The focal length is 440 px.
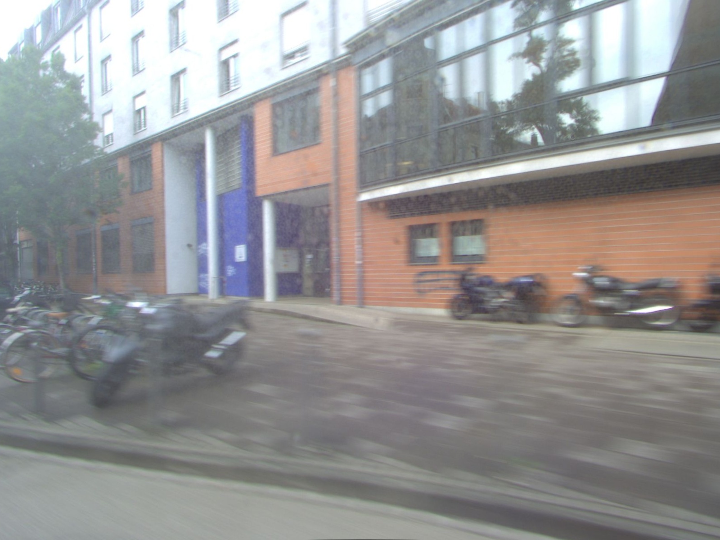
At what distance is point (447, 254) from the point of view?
1126 cm

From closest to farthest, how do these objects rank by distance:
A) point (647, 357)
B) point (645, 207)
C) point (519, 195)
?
1. point (647, 357)
2. point (645, 207)
3. point (519, 195)

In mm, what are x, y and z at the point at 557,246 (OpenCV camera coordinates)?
(4290, -494, 9581)

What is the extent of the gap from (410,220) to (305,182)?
430 centimetres

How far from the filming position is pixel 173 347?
17.1 feet

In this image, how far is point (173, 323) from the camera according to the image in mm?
5045

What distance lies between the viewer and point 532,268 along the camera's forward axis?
9903mm

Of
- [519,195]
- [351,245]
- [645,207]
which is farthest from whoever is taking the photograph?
[351,245]

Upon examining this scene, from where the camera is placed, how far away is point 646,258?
8566 millimetres

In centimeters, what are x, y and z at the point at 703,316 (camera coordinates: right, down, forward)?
(598, 77, 766)

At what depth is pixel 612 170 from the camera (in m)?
9.07

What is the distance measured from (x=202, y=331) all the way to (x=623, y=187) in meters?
8.27

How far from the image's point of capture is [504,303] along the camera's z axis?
943cm

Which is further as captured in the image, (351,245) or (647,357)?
(351,245)

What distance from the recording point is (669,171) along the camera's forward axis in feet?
27.5

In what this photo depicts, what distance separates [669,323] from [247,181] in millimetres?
14089

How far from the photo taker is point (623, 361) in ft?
19.8

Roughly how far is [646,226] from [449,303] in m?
4.19

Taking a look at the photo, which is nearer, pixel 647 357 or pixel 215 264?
pixel 647 357

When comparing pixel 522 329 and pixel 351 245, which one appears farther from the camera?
pixel 351 245

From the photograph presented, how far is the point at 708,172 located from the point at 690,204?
0.59 m

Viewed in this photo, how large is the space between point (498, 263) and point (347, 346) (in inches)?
181

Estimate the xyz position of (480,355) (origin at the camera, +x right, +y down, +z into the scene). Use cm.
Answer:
(183, 125, 668)
